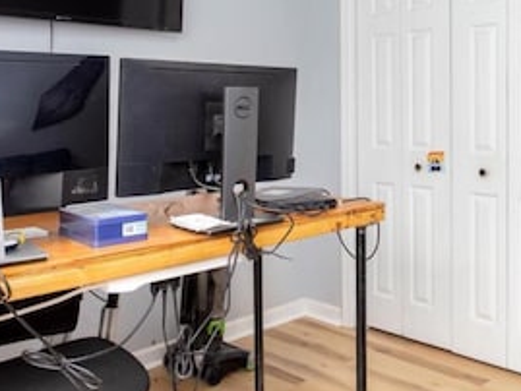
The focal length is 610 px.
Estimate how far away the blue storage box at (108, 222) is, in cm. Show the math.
Endpoints: (59, 224), (148, 224)
Real size ~ 21.9 cm
Apparent size = 148 - 59 = 89 px
Distance = focal length * real size / apparent size = 610 * 21.9 / 89 = 150.1 cm
